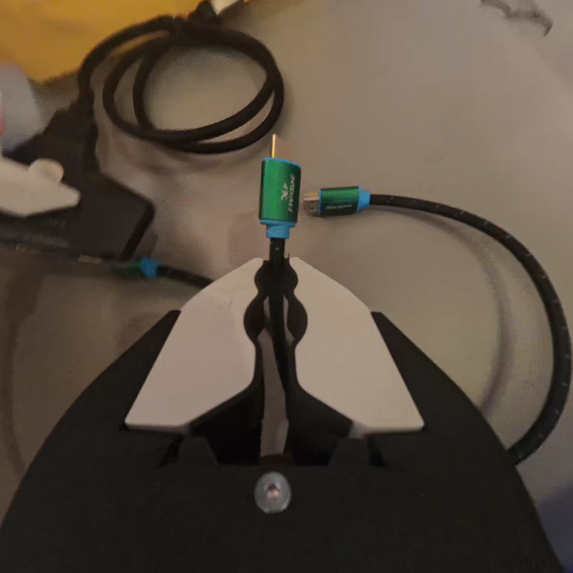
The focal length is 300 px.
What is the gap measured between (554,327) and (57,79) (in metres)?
0.404

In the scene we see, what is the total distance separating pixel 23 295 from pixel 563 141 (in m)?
0.389

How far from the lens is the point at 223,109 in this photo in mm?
230

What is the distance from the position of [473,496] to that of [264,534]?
0.122 ft

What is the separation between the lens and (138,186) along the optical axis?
0.218 meters

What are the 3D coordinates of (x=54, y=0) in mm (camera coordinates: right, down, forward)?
(-158, -194, 195)

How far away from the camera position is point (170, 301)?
0.650 feet

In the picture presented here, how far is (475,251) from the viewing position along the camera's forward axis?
20.0 cm

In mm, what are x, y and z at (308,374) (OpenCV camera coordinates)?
(5, 22, 75)

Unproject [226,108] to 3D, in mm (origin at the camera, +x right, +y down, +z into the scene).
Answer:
(-48, -139, 231)

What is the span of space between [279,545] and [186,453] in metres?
0.023

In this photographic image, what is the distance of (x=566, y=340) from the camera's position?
6.90 inches

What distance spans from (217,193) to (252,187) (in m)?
0.025

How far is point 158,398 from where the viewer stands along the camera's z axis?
0.067 m

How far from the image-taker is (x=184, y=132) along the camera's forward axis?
7.91 inches

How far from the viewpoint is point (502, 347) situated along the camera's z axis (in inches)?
7.37

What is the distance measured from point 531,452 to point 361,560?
17.9 cm

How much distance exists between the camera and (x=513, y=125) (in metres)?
0.218
